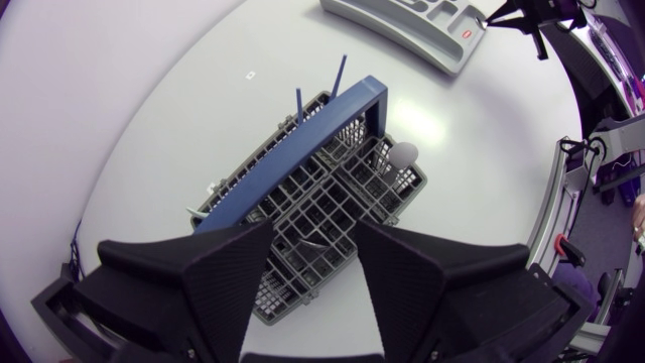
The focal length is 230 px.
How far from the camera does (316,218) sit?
21.1 cm

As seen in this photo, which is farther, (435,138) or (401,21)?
(401,21)

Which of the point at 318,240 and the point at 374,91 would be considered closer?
the point at 374,91

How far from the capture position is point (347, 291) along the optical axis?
0.29 m

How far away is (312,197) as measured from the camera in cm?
21.3

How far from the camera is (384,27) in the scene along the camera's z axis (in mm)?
359

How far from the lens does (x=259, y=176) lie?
0.402ft

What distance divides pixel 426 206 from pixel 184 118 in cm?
48.8

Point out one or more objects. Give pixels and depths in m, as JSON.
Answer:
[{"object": "blue handle", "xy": [301, 151], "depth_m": 0.124}]

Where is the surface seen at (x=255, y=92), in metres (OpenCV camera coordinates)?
(-0.110, -0.138, 0.411)

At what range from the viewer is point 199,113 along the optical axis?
425mm

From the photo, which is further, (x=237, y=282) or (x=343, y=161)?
(x=343, y=161)

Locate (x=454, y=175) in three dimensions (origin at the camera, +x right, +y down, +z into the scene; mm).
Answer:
(218, 18, 306)

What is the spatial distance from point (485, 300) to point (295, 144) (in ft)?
0.37

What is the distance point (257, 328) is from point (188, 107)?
452 millimetres

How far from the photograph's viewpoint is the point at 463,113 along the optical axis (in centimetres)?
32.9

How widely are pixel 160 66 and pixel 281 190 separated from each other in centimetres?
54.6

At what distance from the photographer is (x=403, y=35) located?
0.34 metres
